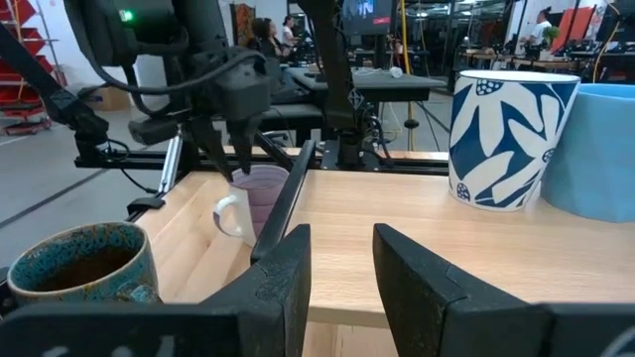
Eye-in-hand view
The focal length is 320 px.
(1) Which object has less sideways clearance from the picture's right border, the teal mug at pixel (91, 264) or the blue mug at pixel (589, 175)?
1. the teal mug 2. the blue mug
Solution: 2. the blue mug
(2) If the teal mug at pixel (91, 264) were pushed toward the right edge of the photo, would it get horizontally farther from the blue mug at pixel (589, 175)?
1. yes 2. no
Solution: 2. no
